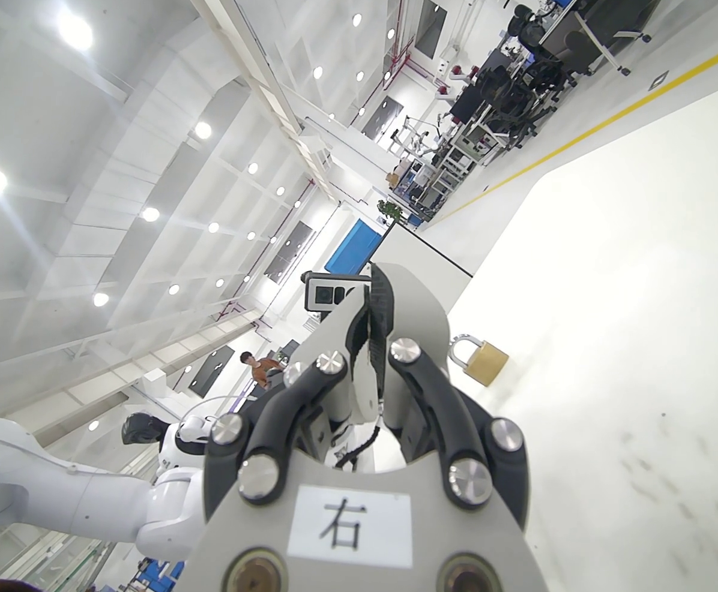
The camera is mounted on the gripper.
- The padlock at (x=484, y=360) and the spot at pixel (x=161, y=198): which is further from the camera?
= spot at pixel (x=161, y=198)
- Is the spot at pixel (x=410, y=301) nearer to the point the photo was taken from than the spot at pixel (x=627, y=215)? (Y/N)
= Y
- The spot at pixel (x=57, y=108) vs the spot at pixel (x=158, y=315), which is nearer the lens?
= spot at pixel (x=57, y=108)
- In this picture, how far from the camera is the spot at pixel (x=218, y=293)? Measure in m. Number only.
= 6.8
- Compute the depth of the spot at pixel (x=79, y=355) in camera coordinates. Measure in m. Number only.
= 4.5
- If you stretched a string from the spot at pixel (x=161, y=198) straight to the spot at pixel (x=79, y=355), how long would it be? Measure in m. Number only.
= 3.0
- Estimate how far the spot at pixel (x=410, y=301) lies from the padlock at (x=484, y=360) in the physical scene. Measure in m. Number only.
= 0.3
